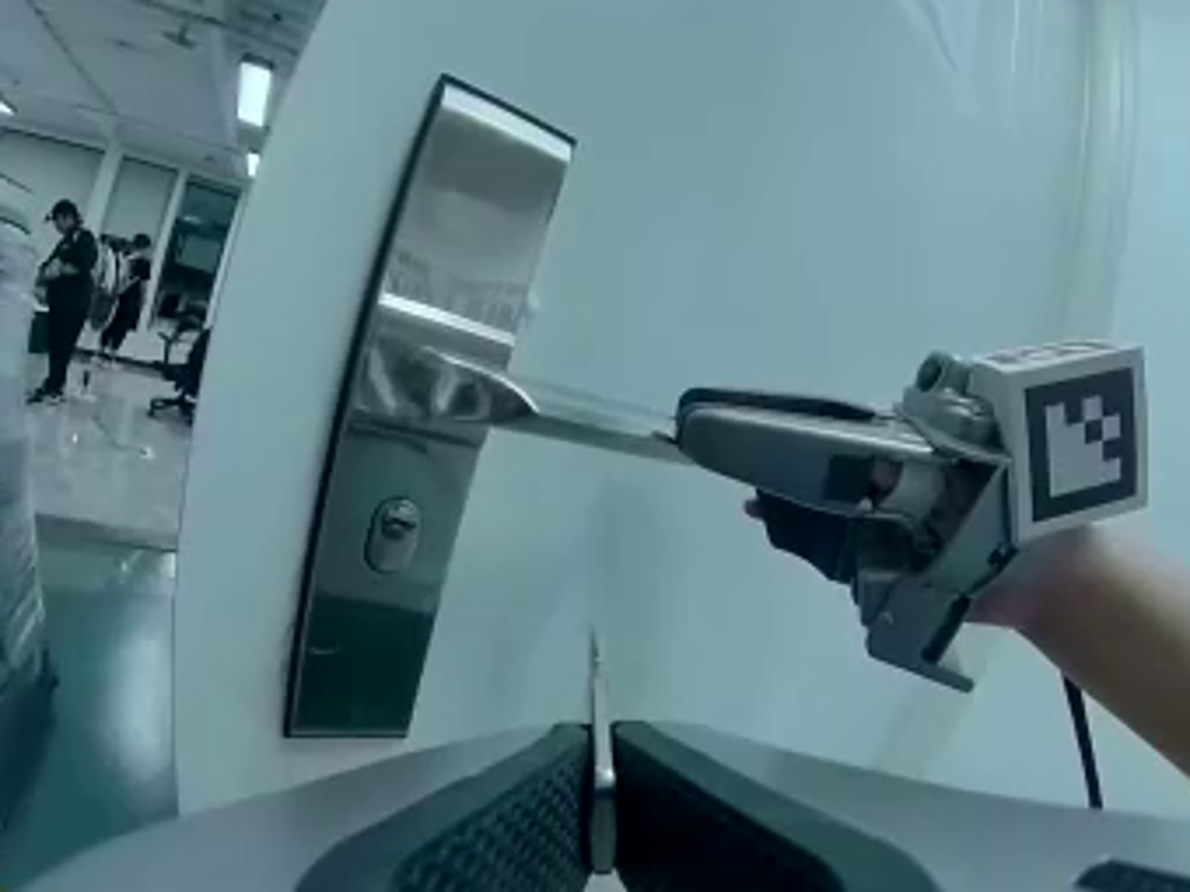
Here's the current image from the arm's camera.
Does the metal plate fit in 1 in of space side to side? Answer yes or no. No.
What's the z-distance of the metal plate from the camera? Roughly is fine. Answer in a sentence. It's roughly 8 in from the lens.
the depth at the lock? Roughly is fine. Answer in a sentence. Its depth is about 9 in.
